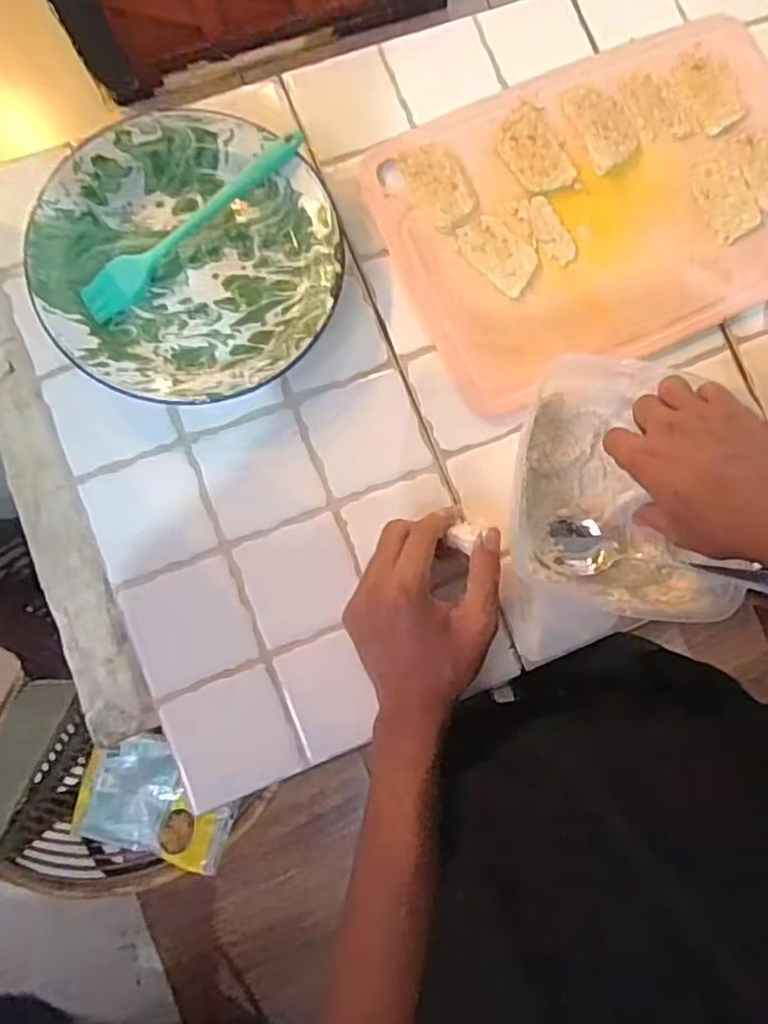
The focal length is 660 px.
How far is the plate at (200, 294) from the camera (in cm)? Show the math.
Edges: (23, 256), (344, 256)
True size ≈ 23.3 cm
Size in pixels = 344 - 23 = 321 px
Distance from the camera = focal length * true size / size in pixels = 660 * 23.3 / 321 = 47.9 cm
